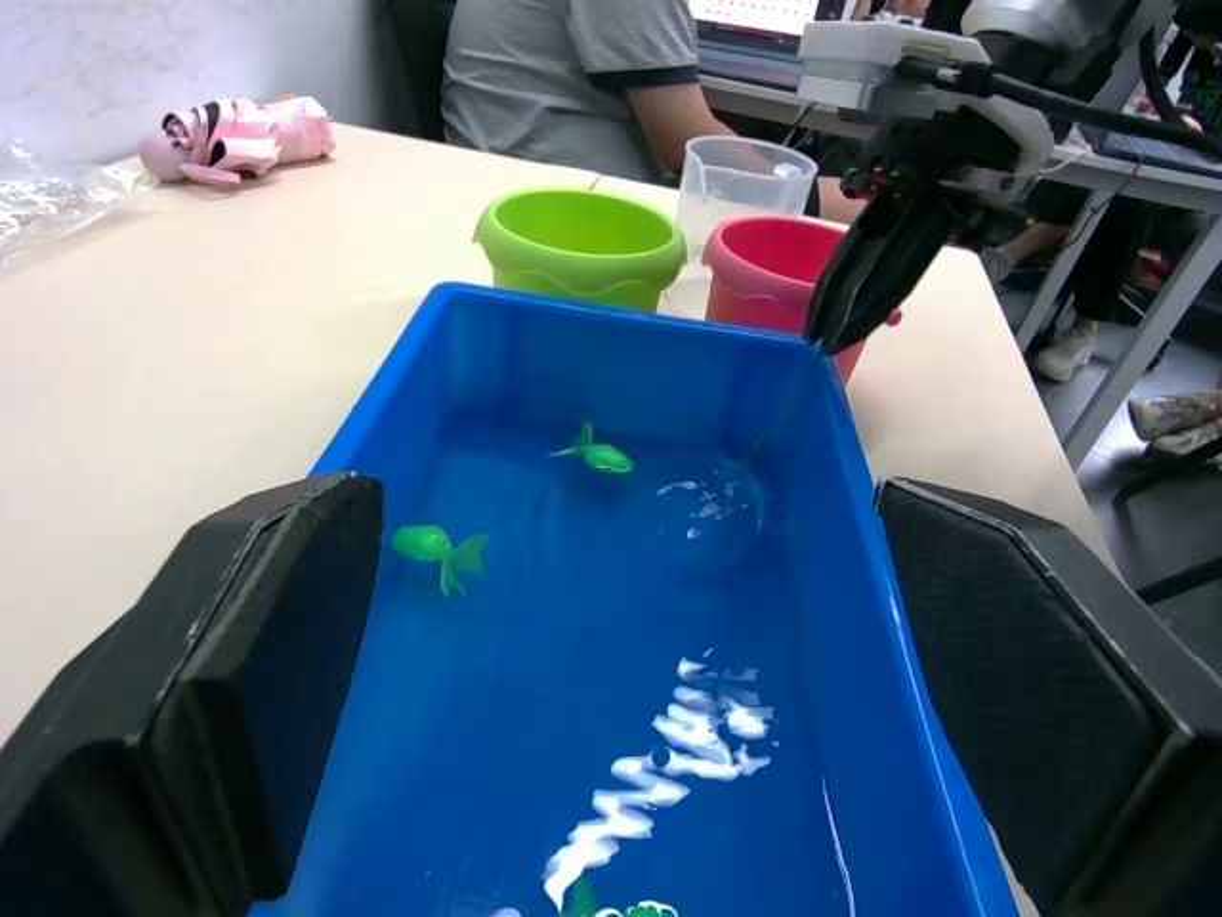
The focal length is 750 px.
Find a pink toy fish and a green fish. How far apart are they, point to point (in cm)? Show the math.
Pink toy fish: pixel (218, 142), depth: about 63.0 cm
Green fish: pixel (422, 543), depth: about 29.4 cm
Gap in the image plane: about 39.3 cm
Depth gap = 63.0 - 29.4 = 33.6 cm
Total distance = sqrt(gap in the image plane^2 + depth gap^2) = sqrt(39.3^2 + 33.6^2) = 51.7 cm
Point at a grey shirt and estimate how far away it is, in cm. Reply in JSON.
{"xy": [541, 71], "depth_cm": 95.2}
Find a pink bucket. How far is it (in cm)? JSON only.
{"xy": [770, 297], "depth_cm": 36.1}
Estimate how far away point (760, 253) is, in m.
0.455
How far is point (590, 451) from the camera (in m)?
0.363
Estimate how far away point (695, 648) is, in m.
0.276
